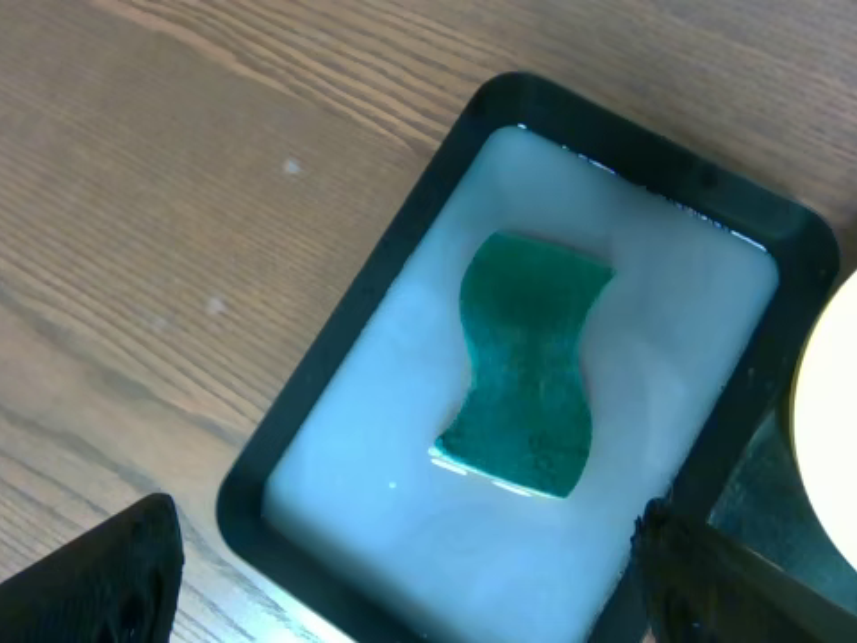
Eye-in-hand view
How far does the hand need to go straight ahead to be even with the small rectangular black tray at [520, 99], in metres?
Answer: 0.247 m
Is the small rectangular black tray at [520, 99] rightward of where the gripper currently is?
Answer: yes
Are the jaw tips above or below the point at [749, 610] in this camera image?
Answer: above
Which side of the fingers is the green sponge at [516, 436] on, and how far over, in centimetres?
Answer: right: 4.9 cm
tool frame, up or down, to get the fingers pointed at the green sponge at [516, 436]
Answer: down
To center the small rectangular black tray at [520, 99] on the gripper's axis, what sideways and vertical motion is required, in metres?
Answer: right: 0.057 m, then up: 0.044 m
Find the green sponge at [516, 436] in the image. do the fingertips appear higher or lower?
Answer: lower
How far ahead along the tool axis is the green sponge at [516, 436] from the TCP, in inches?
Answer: 5.6 in
